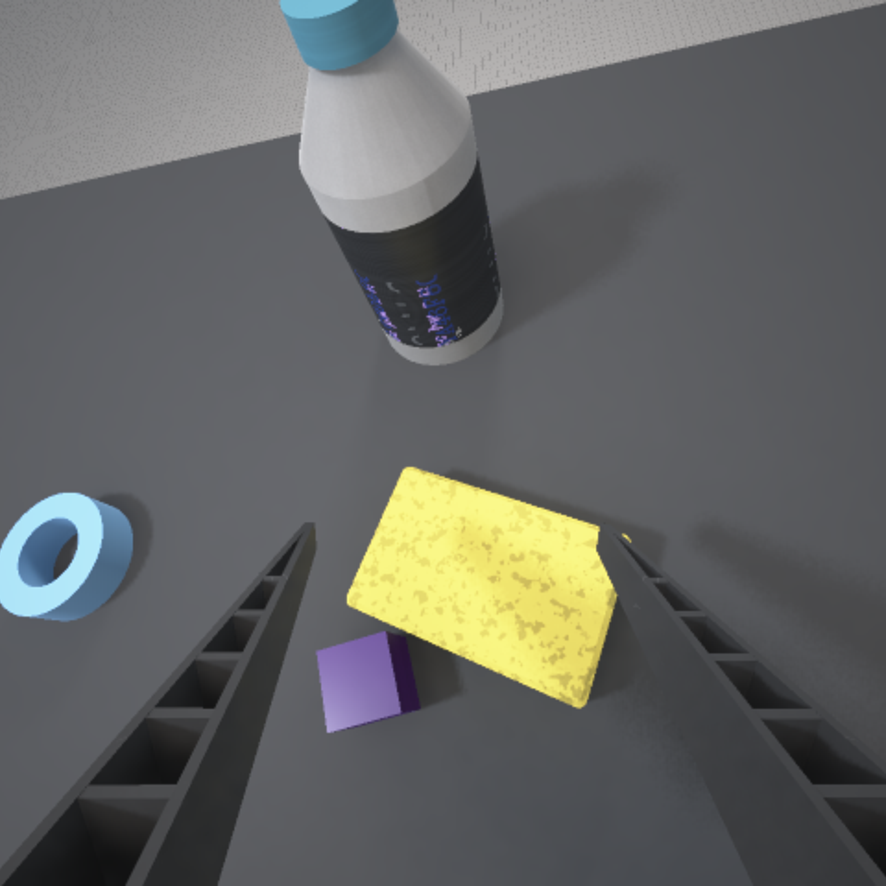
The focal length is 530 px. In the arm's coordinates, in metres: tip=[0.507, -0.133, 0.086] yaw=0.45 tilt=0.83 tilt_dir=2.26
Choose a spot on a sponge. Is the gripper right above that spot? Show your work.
Sponge: pixel (490, 582)
Spot straight below the gripper: (478, 565)
Gap right in the picture ≈ 0.003 m
Gap up in the picture ≈ -0.005 m
Picture right, in the arm's axes = (cos(yaw), sin(yaw)) = (cos(0.45), sin(0.45)) = (0.900, 0.435)
Picture up, in the arm's axes = (-sin(yaw), cos(yaw)) = (-0.435, 0.900)
Move = gap right × picture right + gap up × picture up = 0.003 × (0.900, 0.435) + (-0.005) × (-0.435, 0.900) = (0.005, -0.003) m
Target = tip + move = (0.507, -0.133) + (0.005, -0.003) = (0.512, -0.136) m
Distance to move = √(0.005² + (-0.003)²) = 0.006 m
Lined up (within 0.02 m)? 0.006 < 0.02, so yes
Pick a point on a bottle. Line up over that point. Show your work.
Bottle: pixel (397, 178)
Spot straight below the gripper: (478, 565)
Gap right in the picture ≈ -0.010 m
Gap up in the picture ≈ 0.105 m
Picture right, in the arm's axes = (cos(yaw), sin(yaw)) = (cos(0.45), sin(0.45)) = (0.900, 0.435)
Picture up, in the arm's axes = (-sin(yaw), cos(yaw)) = (-0.435, 0.900)
Move = gap right × picture right + gap up × picture up = -0.010 × (0.900, 0.435) + 0.105 × (-0.435, 0.900) = (-0.055, 0.090) m
Target = tip + move = (0.507, -0.133) + (-0.055, 0.090) = (0.452, -0.043) m
Distance to move = √((-0.055)² + 0.090²) = 0.105 m
Already lined up (within 0.02 m)? 0.105 ≥ 0.02, so no
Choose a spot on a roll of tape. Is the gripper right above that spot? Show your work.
Roll of tape: pixel (43, 549)
Spot straight below the gripper: (478, 565)
Gap right in the picture ≈ -0.214 m
Gap up in the picture ≈ 0.021 m
Picture right, in the arm's axes = (cos(yaw), sin(yaw)) = (cos(0.45), sin(0.45)) = (0.900, 0.435)
Picture up, in the arm's axes = (-sin(yaw), cos(yaw)) = (-0.435, 0.900)
Move = gap right × picture right + gap up × picture up = -0.214 × (0.900, 0.435) + 0.021 × (-0.435, 0.900) = (-0.202, -0.074) m
Target = tip + move = (0.507, -0.133) + (-0.202, -0.074) = (0.305, -0.207) m
Distance to move = √((-0.202)² + (-0.074)²) = 0.215 m
Lined up (within 0.02 m)? 0.215 ≥ 0.02, so no
